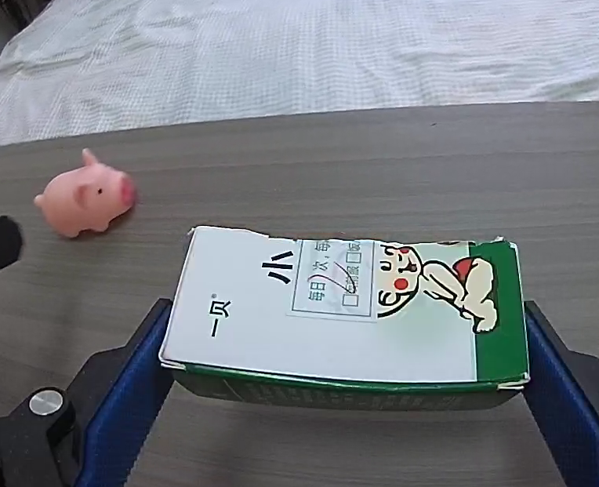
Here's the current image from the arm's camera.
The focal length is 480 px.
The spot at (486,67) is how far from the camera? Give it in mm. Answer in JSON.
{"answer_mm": 374}
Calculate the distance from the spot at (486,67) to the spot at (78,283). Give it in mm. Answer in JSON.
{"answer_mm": 356}
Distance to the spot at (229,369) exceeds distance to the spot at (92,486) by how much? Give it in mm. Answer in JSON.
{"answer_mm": 31}
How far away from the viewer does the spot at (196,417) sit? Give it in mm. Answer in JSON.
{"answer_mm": 165}
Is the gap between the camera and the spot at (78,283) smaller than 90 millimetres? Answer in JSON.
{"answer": false}
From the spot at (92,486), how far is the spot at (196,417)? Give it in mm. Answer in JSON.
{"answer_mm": 101}
